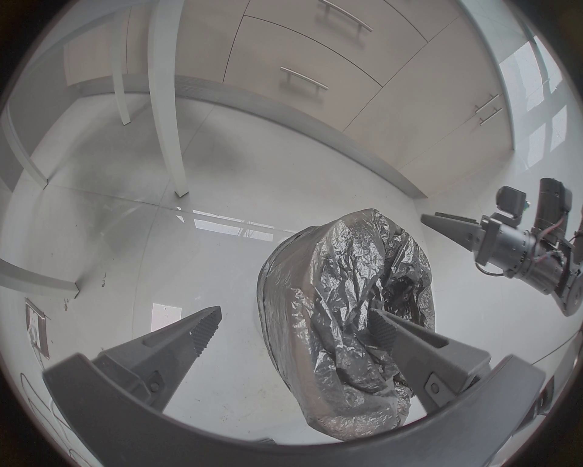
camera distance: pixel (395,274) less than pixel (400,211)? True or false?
True
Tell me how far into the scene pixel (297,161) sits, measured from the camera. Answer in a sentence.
The z-distance from the camera to pixel (297,161) is 51.4 cm.
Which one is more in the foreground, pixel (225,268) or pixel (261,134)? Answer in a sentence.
Between pixel (225,268) and pixel (261,134), the one closer to the camera is pixel (225,268).
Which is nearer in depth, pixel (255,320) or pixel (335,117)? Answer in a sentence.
Depth-wise, of pixel (255,320) and pixel (335,117), the nearer is pixel (255,320).
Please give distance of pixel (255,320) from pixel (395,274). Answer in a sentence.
The real-world distance between pixel (255,320) and pixel (395,274) is approximately 26.9 cm.
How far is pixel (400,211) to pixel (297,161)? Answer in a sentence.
The vector from pixel (400,211) to pixel (297,161) has a length of 66.4 cm.
